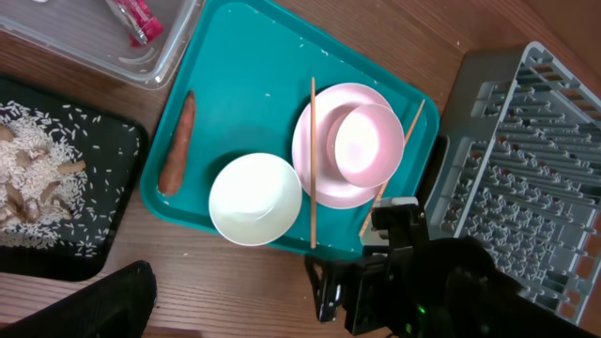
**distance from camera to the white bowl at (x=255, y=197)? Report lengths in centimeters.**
40.7 centimeters

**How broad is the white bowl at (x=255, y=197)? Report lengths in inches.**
4.7 inches

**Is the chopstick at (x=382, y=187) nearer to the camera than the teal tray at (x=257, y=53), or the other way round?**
the teal tray

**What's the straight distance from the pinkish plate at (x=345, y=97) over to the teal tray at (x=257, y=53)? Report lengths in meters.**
0.137 meters

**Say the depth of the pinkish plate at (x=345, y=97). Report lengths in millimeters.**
443 millimeters

